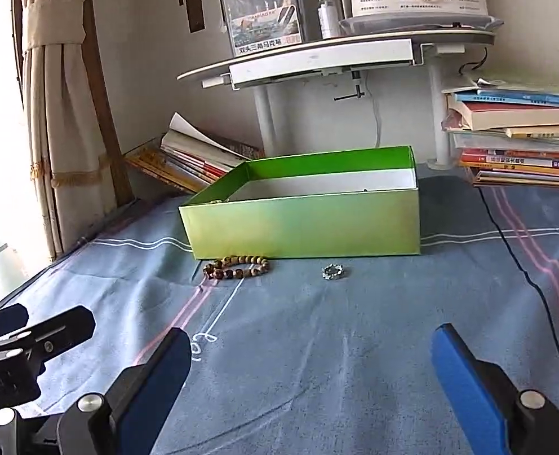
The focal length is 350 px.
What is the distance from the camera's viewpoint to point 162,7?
70.2 centimetres

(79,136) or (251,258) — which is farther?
(79,136)

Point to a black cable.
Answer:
[540,293]

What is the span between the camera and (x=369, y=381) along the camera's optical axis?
211mm

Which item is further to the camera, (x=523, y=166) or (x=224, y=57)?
(x=224, y=57)

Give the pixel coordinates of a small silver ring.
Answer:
[333, 271]

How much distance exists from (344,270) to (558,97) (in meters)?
0.387

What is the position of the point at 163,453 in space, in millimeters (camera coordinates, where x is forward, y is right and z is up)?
(182, -79, -145)

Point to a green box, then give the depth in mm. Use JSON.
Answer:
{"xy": [307, 223], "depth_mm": 365}

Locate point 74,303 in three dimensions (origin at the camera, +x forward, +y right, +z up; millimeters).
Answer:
(393, -274, -96)

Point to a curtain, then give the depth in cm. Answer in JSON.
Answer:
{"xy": [54, 57], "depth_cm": 46.7}

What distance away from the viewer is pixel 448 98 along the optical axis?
0.544 meters

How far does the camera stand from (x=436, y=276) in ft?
0.994

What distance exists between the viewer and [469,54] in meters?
0.517

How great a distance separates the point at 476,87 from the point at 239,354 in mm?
440

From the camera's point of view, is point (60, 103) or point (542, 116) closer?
point (542, 116)

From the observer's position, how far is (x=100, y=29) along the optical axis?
1.965 feet

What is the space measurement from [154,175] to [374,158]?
458mm

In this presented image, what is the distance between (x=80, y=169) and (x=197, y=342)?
470 mm

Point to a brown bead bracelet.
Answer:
[237,267]

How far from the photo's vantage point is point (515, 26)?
0.498 metres

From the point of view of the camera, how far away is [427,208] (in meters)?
0.437
